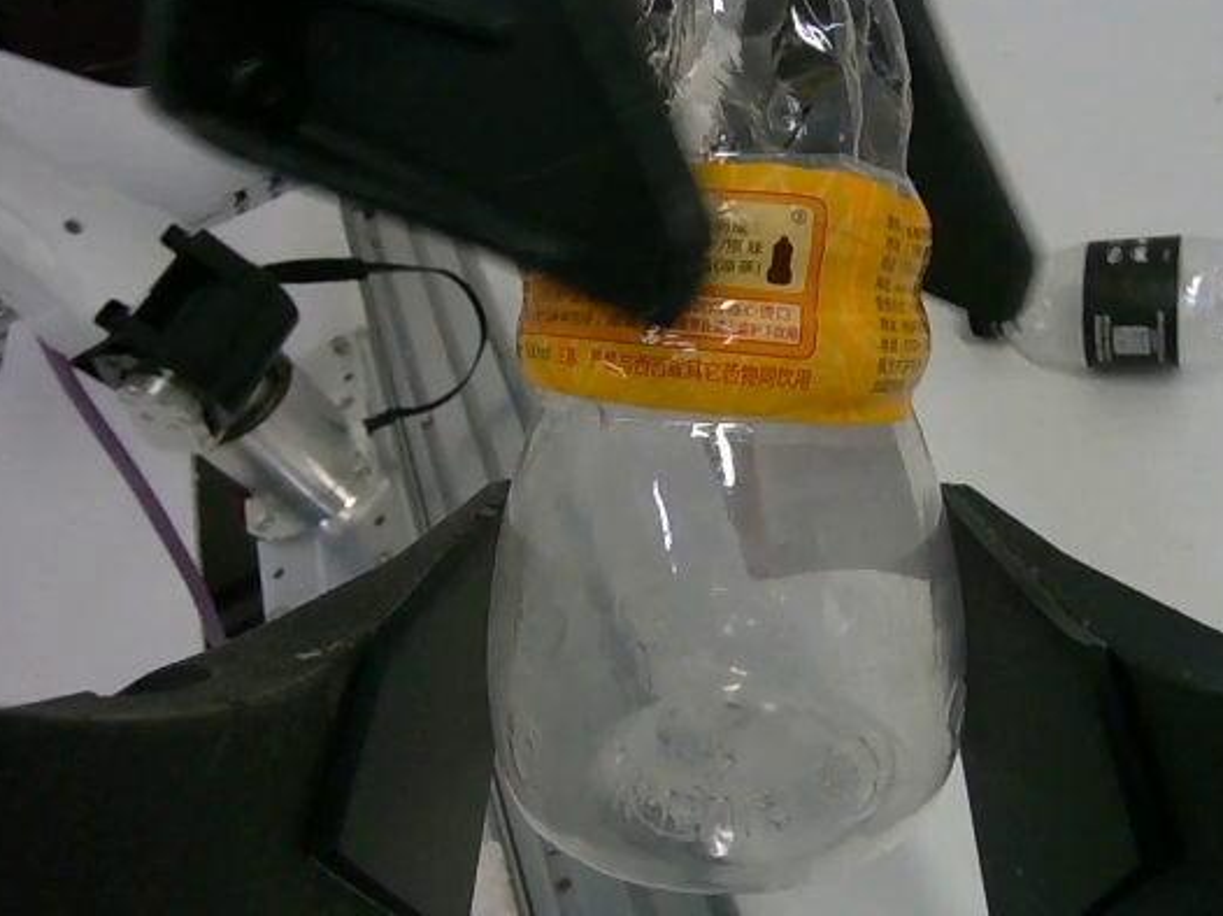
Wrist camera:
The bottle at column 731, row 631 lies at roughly 0.107 metres from the camera.
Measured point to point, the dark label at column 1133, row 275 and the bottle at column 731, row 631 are 0.372 metres apart.
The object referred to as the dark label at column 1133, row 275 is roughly 0.059 metres long.
